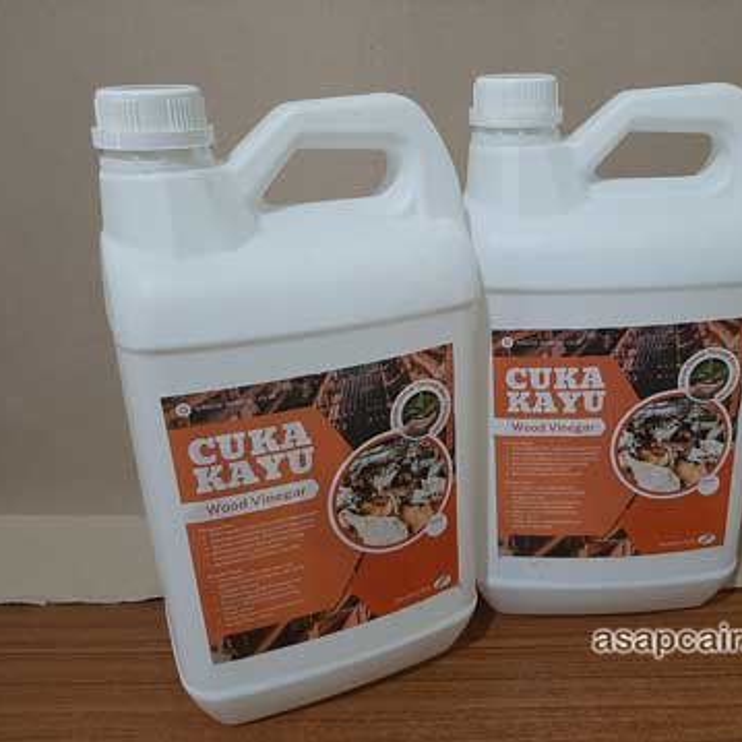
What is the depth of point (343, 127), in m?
0.374
